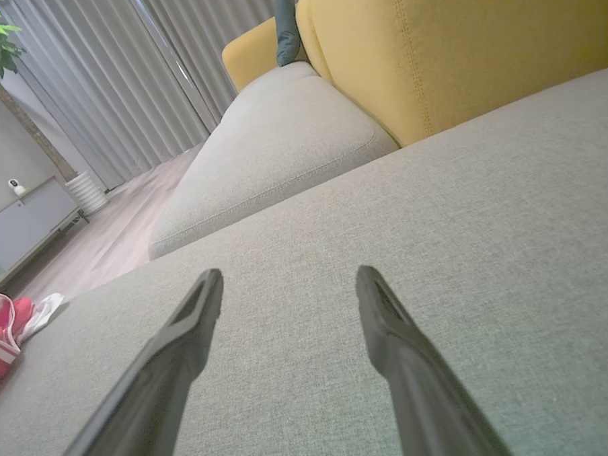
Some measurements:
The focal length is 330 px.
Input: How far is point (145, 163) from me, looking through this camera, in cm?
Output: 381.2 cm
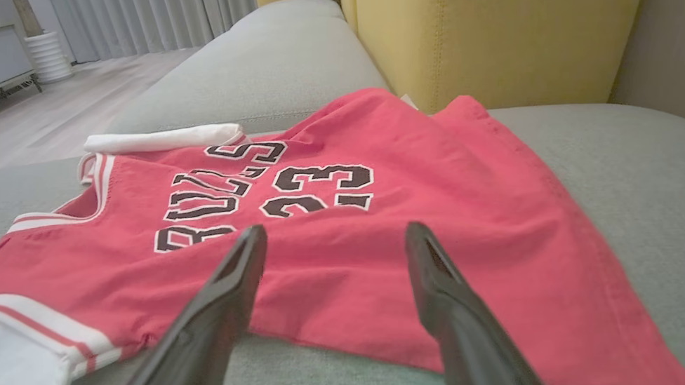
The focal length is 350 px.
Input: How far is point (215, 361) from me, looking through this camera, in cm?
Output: 6.9 cm
